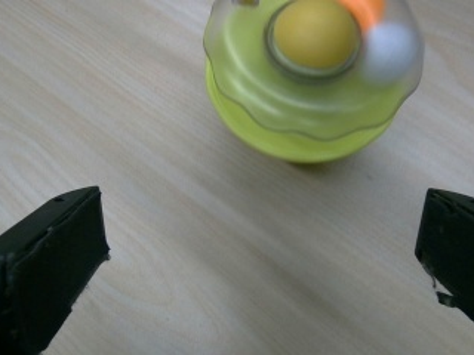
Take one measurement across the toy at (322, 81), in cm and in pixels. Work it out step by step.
Actual size ≈ 8.4 cm
Endpoints: (206, 81), (418, 81)
Apparent size = 418 - 206 = 212 px
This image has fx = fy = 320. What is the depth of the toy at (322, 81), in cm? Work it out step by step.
Depth = focal length × actual size / apparent size = 320 × 8.4 / 212 = 12.7 cm
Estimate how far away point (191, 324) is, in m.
0.157
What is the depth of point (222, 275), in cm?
16.1
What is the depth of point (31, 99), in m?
0.194
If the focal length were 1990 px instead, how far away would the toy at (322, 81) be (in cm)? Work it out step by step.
Depth = focal length × actual size / apparent size = 1990 × 8.4 / 212 = 78.8 cm
